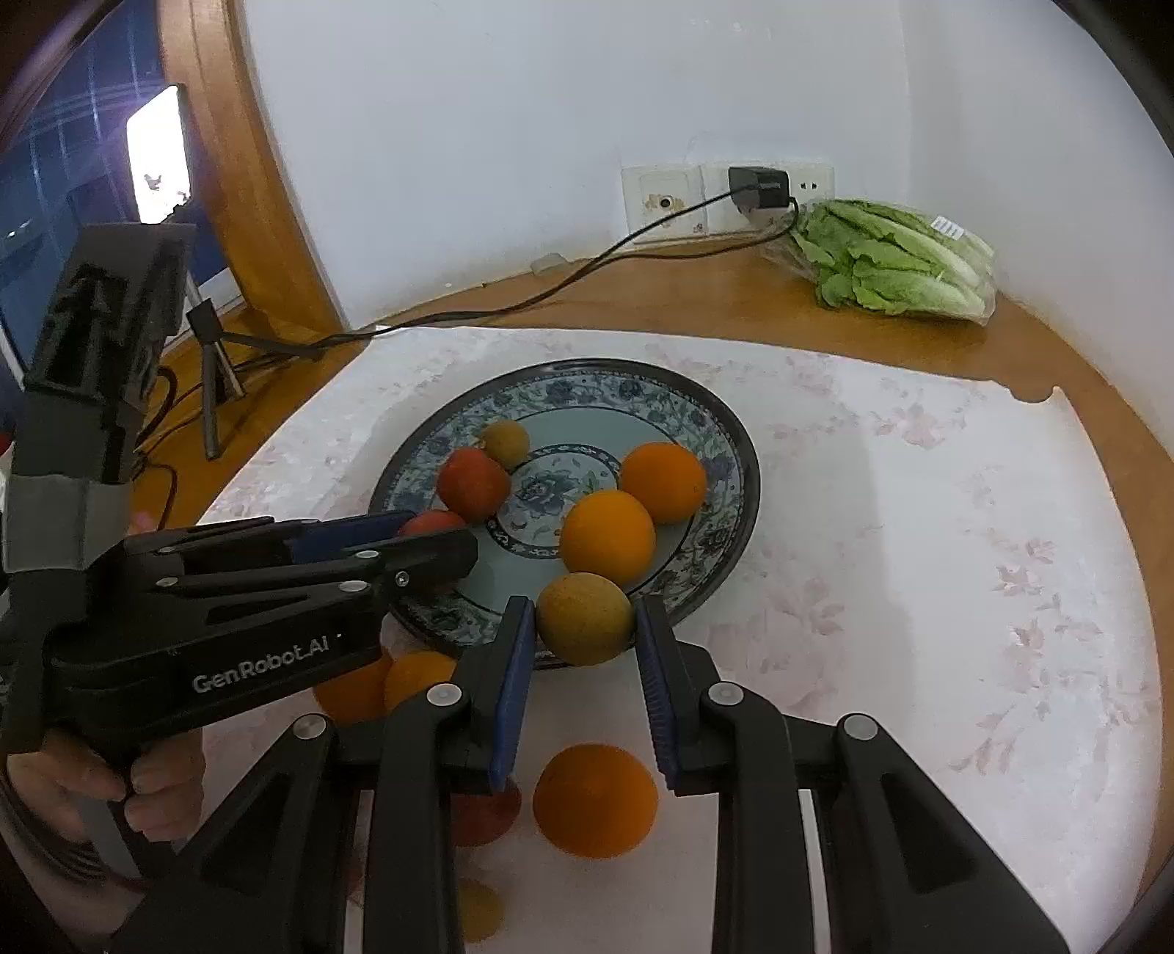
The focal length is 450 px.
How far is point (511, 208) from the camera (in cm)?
39.1
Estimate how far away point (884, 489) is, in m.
0.178
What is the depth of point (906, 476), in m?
0.180
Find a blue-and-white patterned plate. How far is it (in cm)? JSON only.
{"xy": [585, 412], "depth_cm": 23.8}
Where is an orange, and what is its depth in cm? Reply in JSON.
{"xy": [596, 800], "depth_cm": 9.6}
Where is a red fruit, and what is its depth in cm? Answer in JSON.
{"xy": [470, 481], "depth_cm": 18.4}
